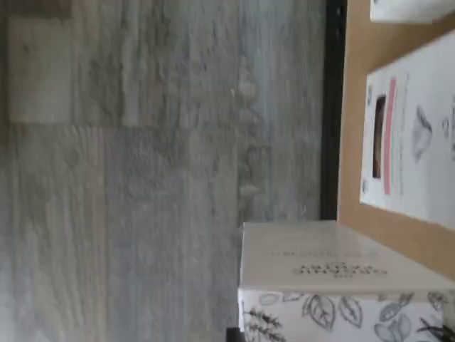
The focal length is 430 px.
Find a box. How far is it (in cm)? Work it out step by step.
Pixel: (408, 157)
Edge pixels: (407, 55), (407, 214)
Span in the image = 214 - 55 = 159 px
Physical span: about 12.0 cm
Depth = focal length * physical span / span in the image = 430 * 12.0 / 159 = 32.5 cm
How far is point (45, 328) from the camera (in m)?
0.466
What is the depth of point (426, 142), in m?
0.293
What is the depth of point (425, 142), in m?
0.295
